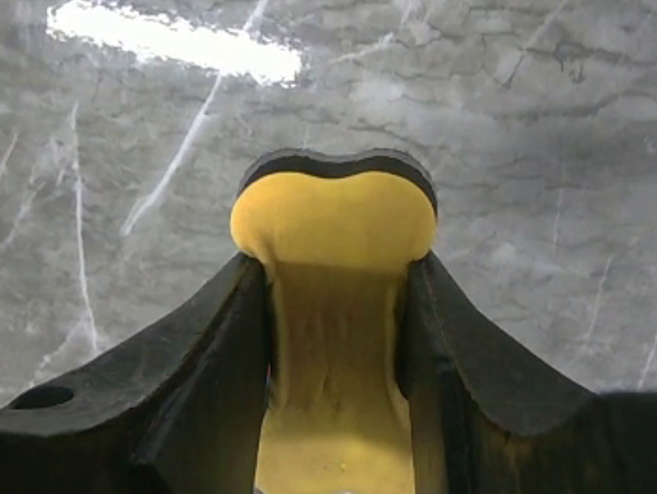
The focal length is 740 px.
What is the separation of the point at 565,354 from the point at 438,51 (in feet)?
0.385

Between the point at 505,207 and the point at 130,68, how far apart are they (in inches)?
5.15

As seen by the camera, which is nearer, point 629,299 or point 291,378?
point 291,378

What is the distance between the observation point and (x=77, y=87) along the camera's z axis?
0.807ft

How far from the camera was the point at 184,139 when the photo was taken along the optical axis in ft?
0.815

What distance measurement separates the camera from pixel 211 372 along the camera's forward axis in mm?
91

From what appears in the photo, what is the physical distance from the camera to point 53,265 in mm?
281

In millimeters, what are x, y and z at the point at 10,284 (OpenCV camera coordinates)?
(-121, 14, 289)

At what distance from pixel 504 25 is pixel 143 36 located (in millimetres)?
113

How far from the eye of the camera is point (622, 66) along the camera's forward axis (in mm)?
213

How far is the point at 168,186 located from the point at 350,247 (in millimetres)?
143

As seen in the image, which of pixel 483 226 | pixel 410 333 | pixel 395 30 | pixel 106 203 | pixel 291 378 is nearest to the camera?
pixel 291 378

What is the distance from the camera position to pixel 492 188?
0.238 metres

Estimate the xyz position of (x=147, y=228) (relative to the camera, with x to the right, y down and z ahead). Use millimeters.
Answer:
(-64, -7, 267)

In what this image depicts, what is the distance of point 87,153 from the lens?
257mm

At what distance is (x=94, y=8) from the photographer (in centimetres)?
23.2

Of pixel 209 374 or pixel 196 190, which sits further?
pixel 196 190
